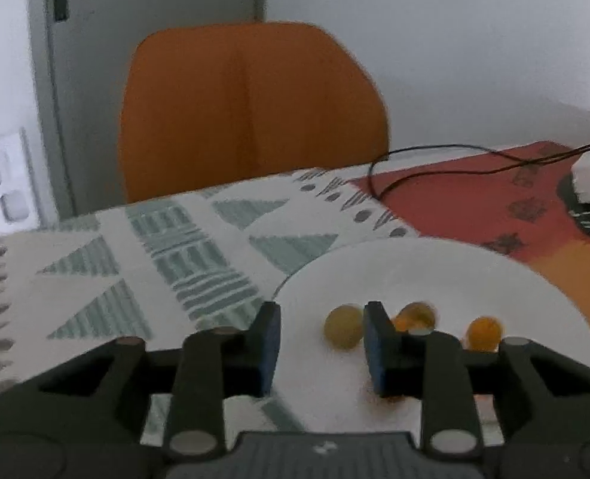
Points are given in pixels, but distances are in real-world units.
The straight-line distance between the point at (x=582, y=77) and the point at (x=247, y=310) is 71.2 centimeters.
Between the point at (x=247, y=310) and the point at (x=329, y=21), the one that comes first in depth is the point at (x=247, y=310).
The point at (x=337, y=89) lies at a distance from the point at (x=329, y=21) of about 63.1 centimeters.
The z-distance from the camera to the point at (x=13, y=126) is 130.6 centimeters.
